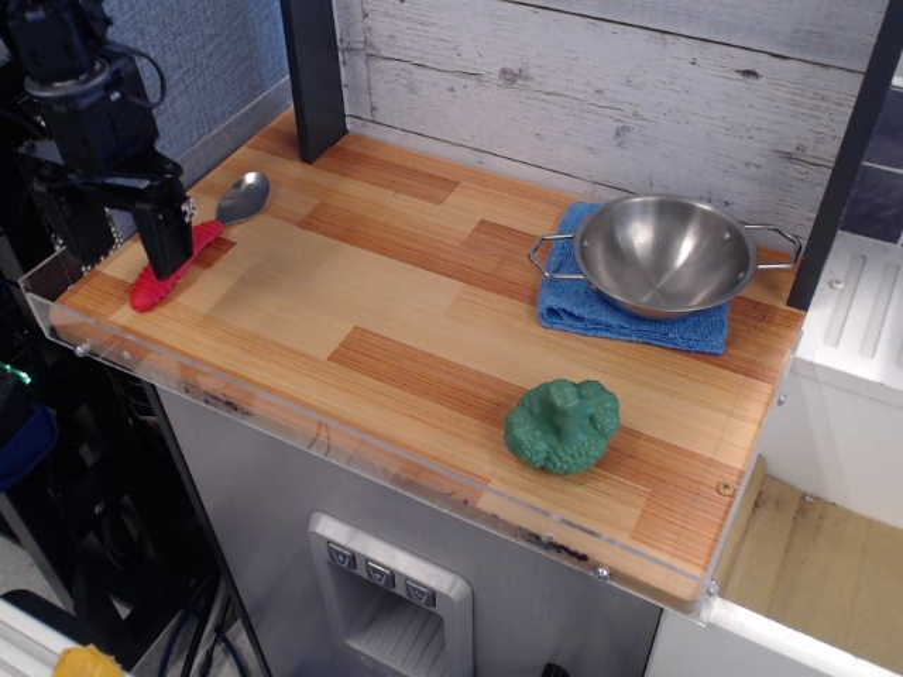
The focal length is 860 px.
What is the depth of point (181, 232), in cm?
46.9
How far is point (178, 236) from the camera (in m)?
0.469
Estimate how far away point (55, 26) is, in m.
0.392
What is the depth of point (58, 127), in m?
0.425
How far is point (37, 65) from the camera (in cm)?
40.0
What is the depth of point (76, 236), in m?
0.478
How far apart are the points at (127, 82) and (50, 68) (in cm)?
4.0
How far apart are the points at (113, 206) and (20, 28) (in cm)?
9.9
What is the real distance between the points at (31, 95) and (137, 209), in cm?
7.0
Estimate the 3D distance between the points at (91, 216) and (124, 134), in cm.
6.7
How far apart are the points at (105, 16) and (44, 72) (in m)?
0.046
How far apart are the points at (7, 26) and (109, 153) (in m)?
0.071
